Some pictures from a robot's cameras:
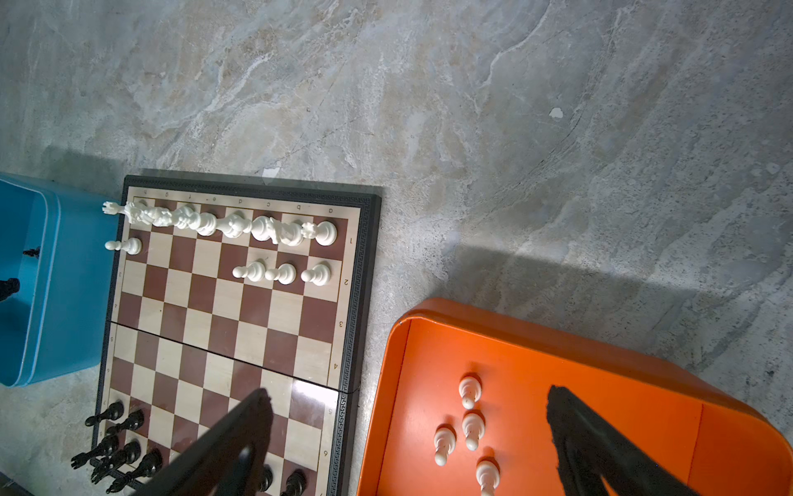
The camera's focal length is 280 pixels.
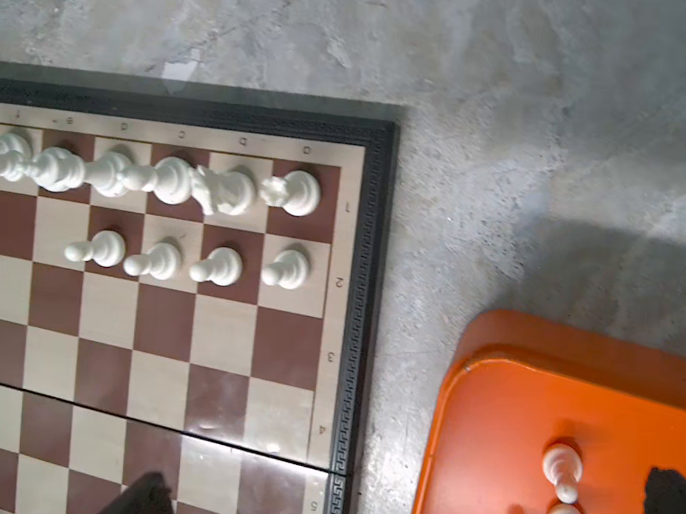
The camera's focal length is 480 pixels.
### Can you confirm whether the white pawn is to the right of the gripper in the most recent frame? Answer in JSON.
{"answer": false}

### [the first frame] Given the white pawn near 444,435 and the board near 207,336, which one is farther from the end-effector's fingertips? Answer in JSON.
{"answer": "board"}

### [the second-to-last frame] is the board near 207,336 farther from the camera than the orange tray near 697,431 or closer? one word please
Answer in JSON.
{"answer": "farther"}

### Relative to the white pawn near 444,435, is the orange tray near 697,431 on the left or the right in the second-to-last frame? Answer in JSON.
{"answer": "right"}

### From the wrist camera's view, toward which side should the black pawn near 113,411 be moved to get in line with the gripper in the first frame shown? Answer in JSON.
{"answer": "right"}

